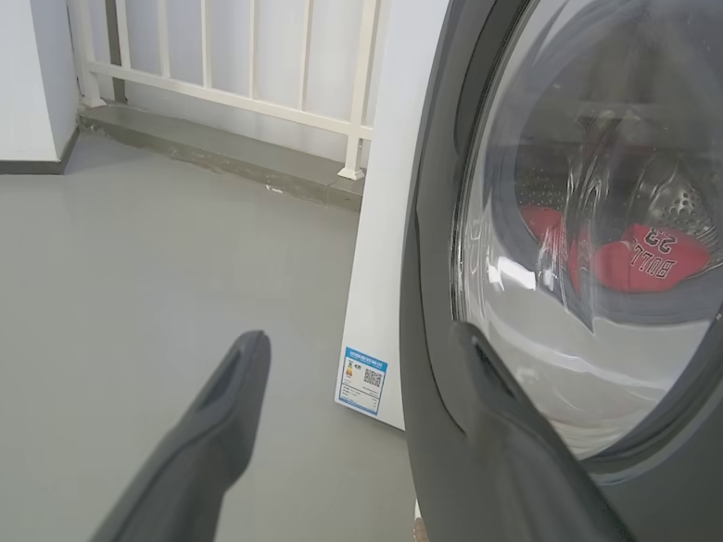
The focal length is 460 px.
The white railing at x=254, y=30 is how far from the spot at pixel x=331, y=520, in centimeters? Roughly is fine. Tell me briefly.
Just about 116 cm.
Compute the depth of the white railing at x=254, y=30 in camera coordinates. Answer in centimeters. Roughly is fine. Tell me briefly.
Somewhere near 118 cm.
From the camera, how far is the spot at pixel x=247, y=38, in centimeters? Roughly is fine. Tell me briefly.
Looks like 120 cm.
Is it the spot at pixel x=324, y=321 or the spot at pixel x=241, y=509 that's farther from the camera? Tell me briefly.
The spot at pixel x=324, y=321 is farther.
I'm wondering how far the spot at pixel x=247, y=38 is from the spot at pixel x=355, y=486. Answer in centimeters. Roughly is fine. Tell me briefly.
approx 114 cm
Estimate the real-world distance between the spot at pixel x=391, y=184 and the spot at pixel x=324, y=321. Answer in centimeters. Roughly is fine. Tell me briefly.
Best guess: 44 cm.
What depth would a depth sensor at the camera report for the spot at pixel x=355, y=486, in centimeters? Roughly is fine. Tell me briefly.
It's roughly 59 cm from the lens.
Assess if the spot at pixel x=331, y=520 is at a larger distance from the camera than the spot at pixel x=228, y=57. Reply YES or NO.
NO
